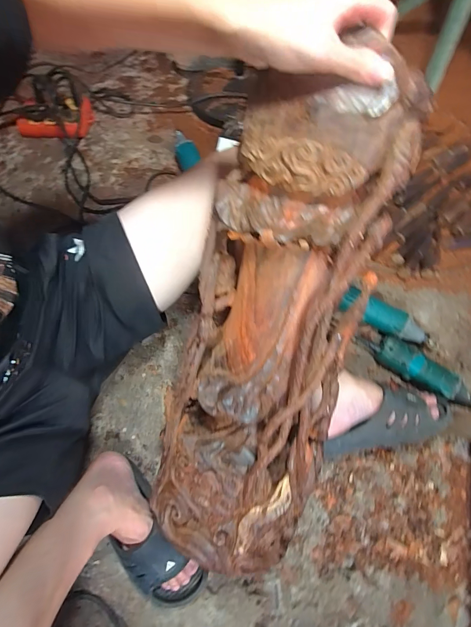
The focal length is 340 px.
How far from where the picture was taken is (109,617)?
1.759 feet

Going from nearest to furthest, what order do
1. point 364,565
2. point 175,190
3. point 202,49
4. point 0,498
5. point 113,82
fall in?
1. point 202,49
2. point 0,498
3. point 175,190
4. point 364,565
5. point 113,82

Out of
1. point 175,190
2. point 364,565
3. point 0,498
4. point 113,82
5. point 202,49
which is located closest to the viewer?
point 202,49

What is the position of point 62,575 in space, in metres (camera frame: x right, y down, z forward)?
(-0.185, 0.281, 0.374)

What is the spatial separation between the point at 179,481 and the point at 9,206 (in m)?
0.744

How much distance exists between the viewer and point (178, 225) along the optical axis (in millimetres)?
521

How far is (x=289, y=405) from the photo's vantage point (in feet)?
1.205

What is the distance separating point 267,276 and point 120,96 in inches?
33.48

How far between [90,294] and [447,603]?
2.375 ft

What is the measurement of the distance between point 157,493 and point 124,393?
0.727 feet

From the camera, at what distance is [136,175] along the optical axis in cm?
82.5

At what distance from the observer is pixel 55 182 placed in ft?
2.677

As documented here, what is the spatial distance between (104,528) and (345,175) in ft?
1.690

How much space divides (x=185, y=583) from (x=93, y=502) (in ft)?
0.636

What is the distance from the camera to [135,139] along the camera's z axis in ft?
2.867

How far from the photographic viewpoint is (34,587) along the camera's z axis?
0.335 meters

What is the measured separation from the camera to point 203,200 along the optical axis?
506 mm

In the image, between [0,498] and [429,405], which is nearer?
[0,498]

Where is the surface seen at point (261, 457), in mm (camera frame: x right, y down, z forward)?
(29, 157, 375)

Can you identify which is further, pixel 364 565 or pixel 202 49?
pixel 364 565

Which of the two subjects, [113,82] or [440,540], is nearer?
[440,540]

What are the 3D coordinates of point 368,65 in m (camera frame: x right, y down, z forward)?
(0.108, -0.203, 0.272)

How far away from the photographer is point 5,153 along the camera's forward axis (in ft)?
2.802
